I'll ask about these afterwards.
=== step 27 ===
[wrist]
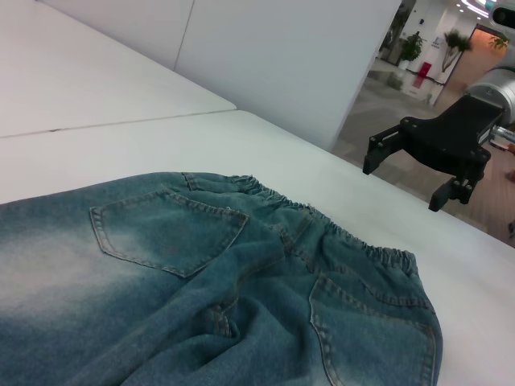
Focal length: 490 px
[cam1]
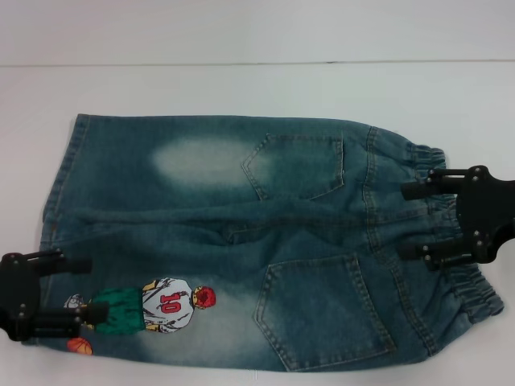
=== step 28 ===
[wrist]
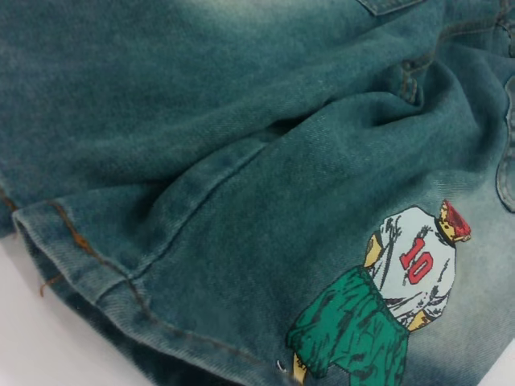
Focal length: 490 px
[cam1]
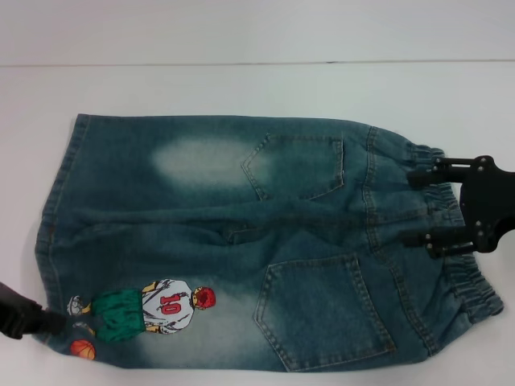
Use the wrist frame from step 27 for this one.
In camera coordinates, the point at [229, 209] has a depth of 19 inches.
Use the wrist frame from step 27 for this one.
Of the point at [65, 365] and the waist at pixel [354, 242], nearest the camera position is the point at [65, 365].
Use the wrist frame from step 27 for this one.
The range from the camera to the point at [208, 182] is 21 inches.
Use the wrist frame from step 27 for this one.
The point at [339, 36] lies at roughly 35 inches from the camera.
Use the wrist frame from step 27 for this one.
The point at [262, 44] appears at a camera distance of 37 inches.
